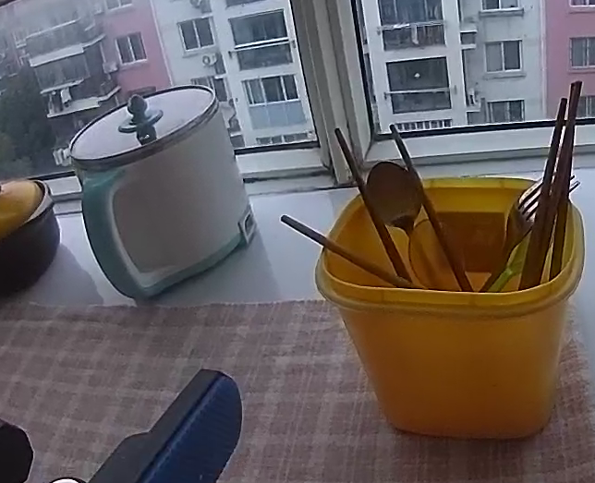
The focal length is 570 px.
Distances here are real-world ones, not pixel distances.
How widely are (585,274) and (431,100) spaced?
0.994 ft

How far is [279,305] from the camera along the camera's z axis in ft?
1.699

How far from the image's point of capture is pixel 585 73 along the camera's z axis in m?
0.582

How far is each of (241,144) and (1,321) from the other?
0.388 m

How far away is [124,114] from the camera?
1.978 feet

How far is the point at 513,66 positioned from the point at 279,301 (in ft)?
1.234

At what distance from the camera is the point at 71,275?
0.656 metres

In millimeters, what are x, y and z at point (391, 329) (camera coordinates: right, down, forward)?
(49, 47, 297)

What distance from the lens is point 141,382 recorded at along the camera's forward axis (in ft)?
1.576

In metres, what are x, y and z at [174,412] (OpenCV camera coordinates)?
(-0.025, 0.033, 0.106)

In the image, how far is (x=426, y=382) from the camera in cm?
31.9

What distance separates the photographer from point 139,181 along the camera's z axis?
51.4cm

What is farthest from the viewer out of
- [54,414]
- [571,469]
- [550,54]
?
[550,54]

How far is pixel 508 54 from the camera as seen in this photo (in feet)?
1.950

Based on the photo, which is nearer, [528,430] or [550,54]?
[528,430]

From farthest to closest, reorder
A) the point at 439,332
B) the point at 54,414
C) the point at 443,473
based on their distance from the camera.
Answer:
the point at 54,414 → the point at 443,473 → the point at 439,332

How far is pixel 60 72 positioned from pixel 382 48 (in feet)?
1.525

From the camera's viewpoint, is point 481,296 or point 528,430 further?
point 528,430

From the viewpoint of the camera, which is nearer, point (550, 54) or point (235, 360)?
point (235, 360)

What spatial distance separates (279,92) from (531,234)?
452mm

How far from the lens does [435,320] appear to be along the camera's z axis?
27.8 cm

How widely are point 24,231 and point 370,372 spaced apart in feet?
1.590

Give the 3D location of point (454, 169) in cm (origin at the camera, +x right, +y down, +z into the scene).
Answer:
(18.1, -8.4, 64.0)
